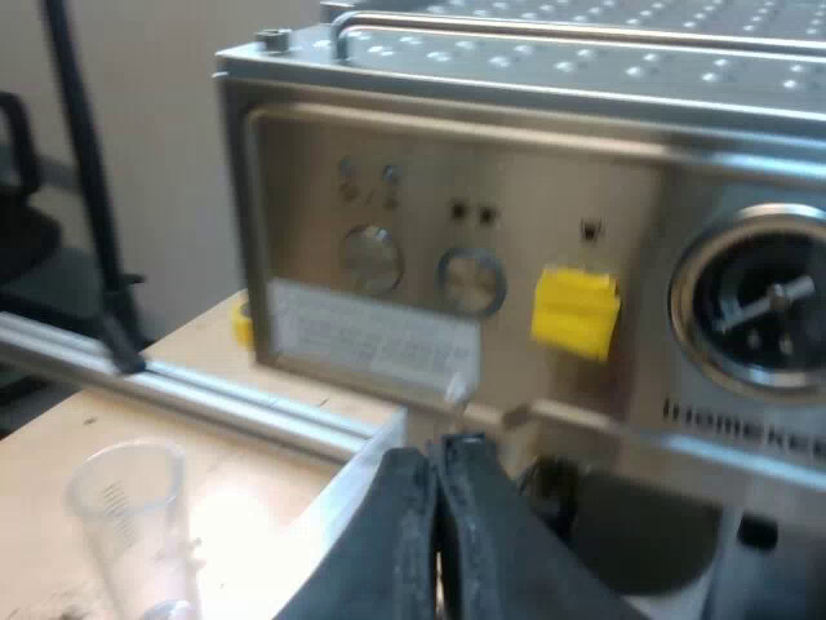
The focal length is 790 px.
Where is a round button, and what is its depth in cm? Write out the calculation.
Pixel: (471, 274)
Edges: (439, 282), (505, 282)
Size in pixels = 505 - 439 = 66 px
True size: about 1.9 cm
Distance from the camera = focal length * true size / size in pixels = 790 * 1.9 / 66 = 22.7 cm
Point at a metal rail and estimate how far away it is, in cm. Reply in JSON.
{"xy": [762, 45], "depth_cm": 22.9}
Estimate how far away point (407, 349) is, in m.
0.23
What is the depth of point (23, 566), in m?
0.49
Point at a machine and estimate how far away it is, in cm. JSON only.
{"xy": [431, 155], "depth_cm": 19.9}
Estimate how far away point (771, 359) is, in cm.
18.7
